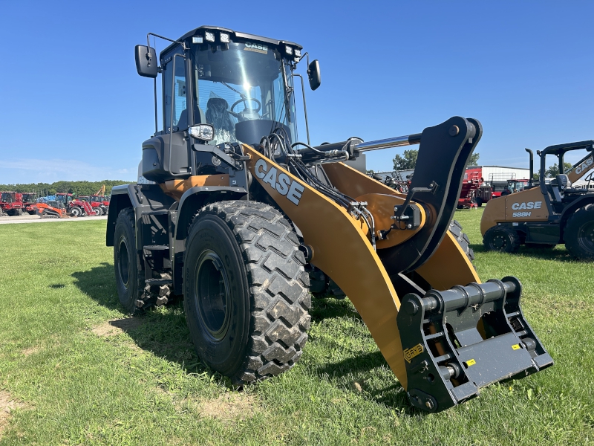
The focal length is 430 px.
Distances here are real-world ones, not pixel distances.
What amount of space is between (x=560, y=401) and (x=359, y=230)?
5.40ft

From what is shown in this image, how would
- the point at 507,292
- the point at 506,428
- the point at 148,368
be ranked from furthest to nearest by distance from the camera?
the point at 148,368
the point at 507,292
the point at 506,428

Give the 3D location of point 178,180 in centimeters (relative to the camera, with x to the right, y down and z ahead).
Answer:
(-135, -49, 488)

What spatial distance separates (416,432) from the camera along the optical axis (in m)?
2.39

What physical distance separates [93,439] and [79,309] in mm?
3502

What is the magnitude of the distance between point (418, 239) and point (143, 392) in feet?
7.32

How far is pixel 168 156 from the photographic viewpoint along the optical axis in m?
4.71

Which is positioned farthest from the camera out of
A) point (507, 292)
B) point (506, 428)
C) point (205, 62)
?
point (205, 62)

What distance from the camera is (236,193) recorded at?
392 centimetres

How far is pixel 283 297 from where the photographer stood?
2852mm

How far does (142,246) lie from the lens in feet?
16.2

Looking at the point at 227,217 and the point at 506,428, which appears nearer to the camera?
the point at 506,428

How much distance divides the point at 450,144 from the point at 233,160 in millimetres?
1954

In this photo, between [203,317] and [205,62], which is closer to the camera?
[203,317]

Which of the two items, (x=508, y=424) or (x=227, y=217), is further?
(x=227, y=217)

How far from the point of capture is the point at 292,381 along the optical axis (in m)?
3.02

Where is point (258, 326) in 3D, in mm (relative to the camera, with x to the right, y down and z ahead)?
(-247, 669, 2768)

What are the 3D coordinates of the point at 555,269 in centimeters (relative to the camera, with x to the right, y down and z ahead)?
(459, 83, 763)

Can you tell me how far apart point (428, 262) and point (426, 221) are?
69cm

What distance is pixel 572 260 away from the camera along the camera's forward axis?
344 inches

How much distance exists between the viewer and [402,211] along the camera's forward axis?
115 inches

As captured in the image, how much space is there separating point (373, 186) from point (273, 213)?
1202 millimetres

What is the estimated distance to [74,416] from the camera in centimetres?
275
